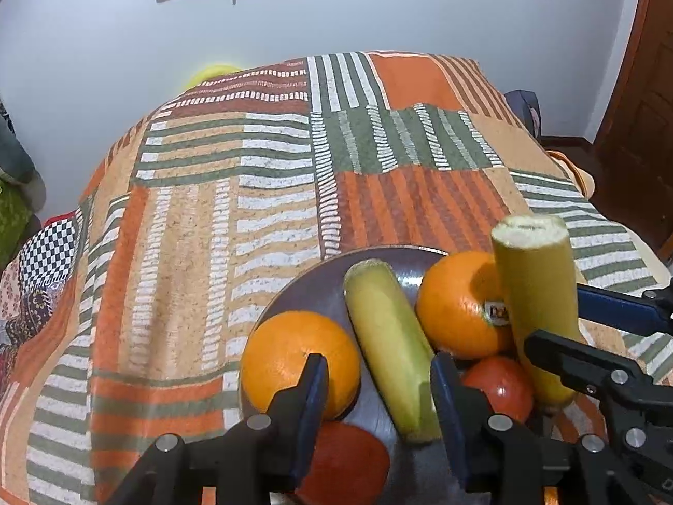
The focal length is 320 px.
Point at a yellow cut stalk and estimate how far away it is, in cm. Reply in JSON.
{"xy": [396, 347], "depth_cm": 16.7}
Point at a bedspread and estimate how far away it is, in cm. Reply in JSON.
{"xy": [128, 310], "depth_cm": 17.9}
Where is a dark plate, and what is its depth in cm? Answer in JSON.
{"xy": [422, 504], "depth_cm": 14.3}
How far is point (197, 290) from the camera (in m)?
0.229
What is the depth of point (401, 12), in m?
0.859
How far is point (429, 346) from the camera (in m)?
0.173
